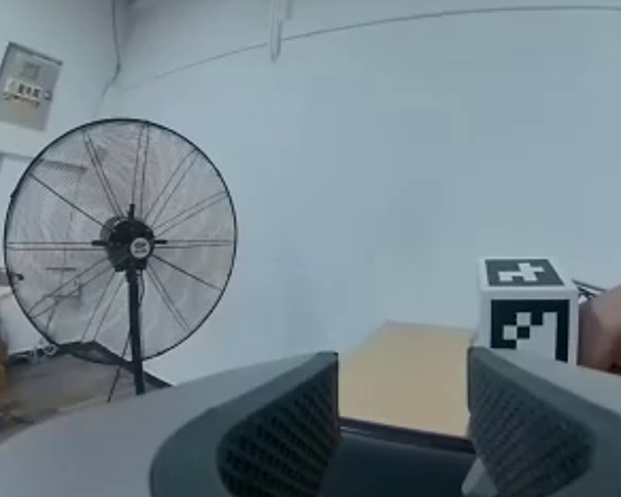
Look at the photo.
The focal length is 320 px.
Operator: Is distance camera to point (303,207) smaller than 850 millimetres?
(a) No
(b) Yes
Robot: (a) No
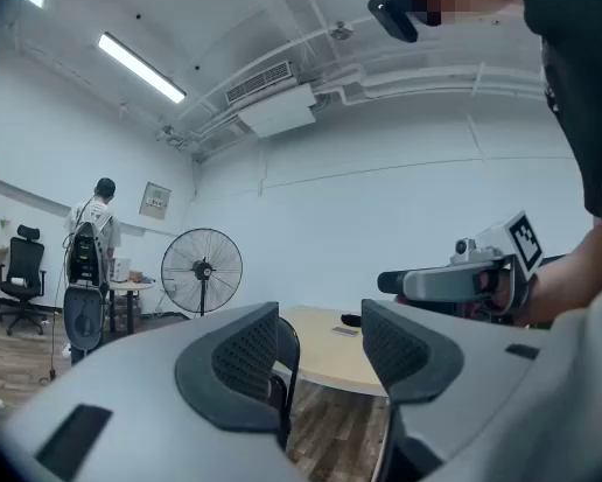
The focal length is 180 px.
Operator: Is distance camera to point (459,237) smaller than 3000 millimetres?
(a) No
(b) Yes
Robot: (b) Yes
